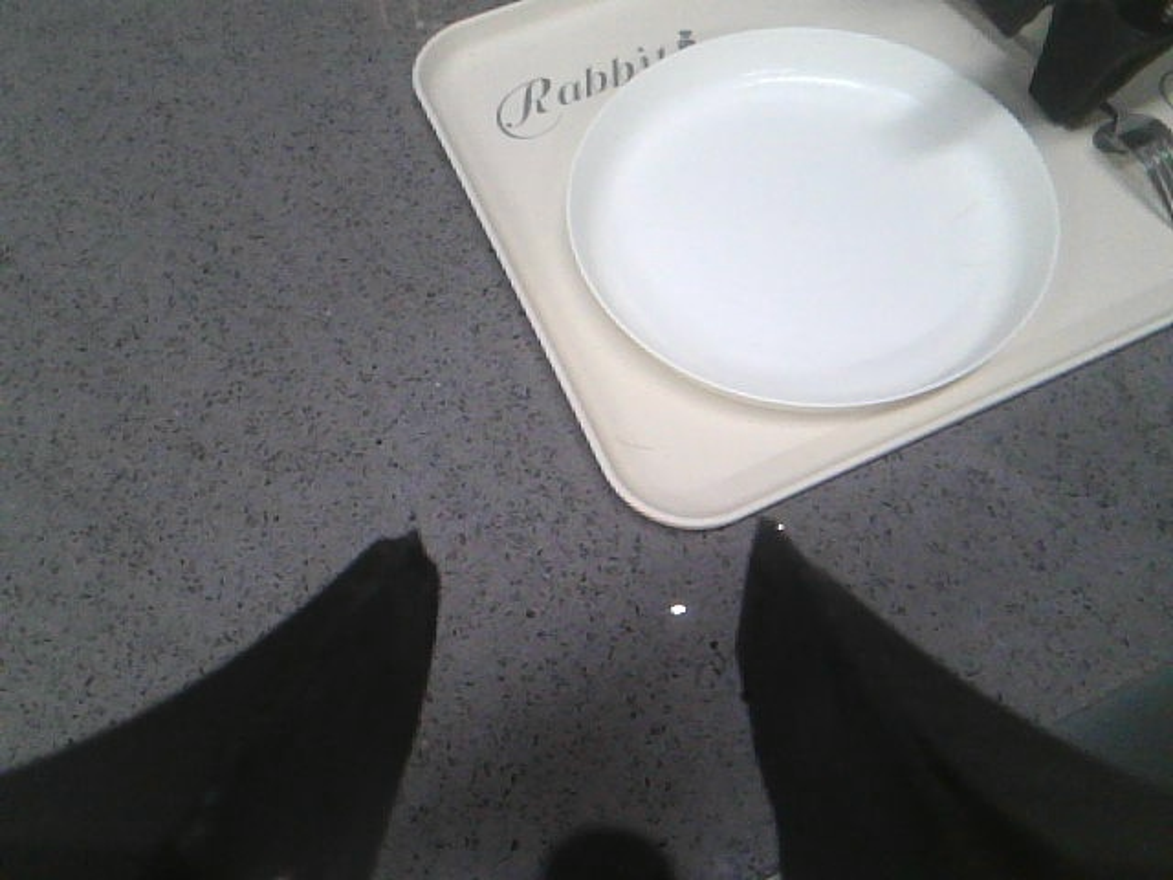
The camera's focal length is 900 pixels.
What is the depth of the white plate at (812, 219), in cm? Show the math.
Real size ~ 18.4 cm
Edge pixels: (569, 217), (1056, 217)
Size in the image = 1056 - 569 = 487 px
Depth = focal length * real size / size in the image = 900 * 18.4 / 487 = 34.0 cm
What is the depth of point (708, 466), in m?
0.314
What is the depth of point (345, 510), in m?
0.315
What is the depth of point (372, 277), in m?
0.363
